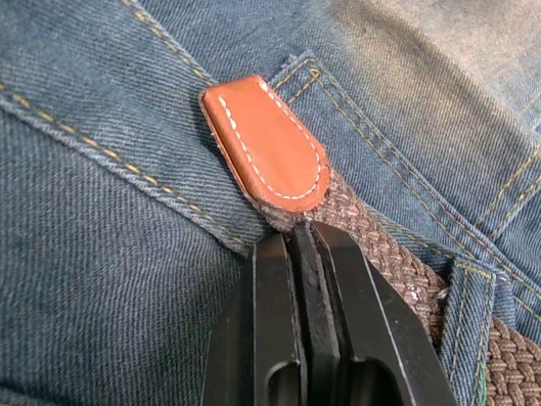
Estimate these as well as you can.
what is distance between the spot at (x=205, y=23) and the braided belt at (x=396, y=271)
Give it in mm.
The distance is about 85 millimetres.
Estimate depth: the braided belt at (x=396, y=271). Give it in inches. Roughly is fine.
Looks like 4 inches.
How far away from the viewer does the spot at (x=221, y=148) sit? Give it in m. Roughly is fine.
The depth is 0.10 metres.
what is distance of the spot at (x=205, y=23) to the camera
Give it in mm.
Looks like 109 millimetres.
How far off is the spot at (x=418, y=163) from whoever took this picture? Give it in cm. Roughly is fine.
That's 13 centimetres.
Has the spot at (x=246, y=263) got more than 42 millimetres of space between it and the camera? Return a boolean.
true
